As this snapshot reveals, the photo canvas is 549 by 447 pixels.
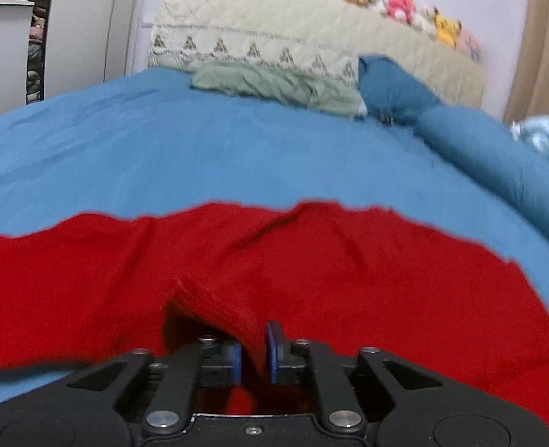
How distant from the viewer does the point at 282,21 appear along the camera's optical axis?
4.071 ft

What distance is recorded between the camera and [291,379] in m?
0.093

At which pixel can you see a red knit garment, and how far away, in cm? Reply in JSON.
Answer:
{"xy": [299, 270], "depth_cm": 21.7}

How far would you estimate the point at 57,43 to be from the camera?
77.3 cm

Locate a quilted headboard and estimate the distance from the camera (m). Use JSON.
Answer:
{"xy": [278, 28], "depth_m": 1.253}

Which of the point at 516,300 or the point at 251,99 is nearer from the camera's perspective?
the point at 516,300

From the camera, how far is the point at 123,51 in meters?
1.250

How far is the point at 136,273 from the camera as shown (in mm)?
176

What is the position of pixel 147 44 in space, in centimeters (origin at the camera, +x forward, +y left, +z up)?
(129.2, 62.5, 94.1)

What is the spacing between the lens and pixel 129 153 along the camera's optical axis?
0.346 metres

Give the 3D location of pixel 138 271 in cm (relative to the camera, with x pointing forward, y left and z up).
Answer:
(17.8, 8.5, -2.9)

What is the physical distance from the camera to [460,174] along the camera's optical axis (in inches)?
29.71

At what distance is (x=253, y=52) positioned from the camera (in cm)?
129.0

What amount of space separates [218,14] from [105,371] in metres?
1.561

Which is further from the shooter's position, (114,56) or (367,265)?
(114,56)

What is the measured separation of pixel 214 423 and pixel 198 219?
19.8 cm

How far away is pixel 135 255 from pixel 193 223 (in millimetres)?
59

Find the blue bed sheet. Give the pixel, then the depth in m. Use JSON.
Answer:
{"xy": [174, 146], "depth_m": 0.397}

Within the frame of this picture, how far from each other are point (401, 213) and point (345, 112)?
0.802m
